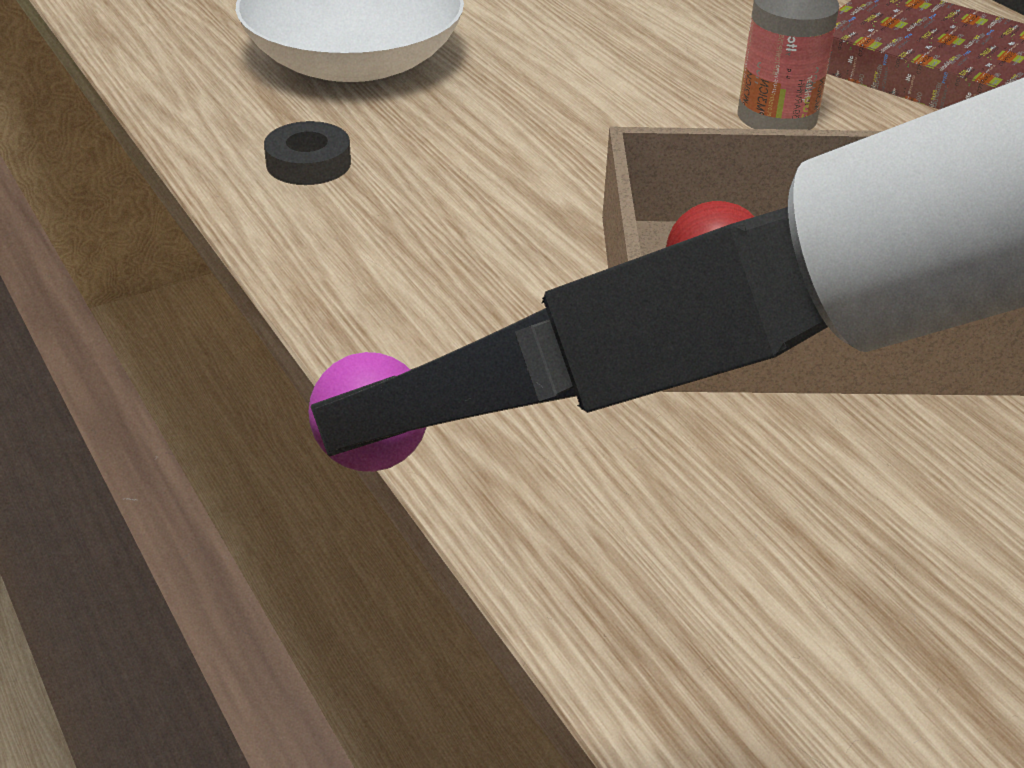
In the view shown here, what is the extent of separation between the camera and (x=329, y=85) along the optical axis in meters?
1.119

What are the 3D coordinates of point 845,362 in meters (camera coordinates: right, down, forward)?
(0.204, -0.013, 0.799)

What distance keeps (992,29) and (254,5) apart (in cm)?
65.0

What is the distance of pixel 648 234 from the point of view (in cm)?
94.5

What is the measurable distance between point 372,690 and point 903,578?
0.900m

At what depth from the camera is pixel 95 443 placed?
372 millimetres

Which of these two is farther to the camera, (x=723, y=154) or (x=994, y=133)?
(x=723, y=154)

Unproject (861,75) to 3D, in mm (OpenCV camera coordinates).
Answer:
(304, -268, 1138)

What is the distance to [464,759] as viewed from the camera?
4.643ft

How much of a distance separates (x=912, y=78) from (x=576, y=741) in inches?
28.48

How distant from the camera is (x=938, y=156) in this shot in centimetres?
30.7

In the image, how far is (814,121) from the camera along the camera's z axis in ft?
3.532

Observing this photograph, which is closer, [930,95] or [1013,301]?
[1013,301]

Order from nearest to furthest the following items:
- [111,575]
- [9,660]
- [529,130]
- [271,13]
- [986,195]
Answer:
[986,195], [111,575], [529,130], [271,13], [9,660]

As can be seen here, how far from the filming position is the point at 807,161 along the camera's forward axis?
339 mm

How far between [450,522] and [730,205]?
292 mm

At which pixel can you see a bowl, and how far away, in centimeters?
[349,34], 118.8 centimeters

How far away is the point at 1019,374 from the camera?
0.807 meters
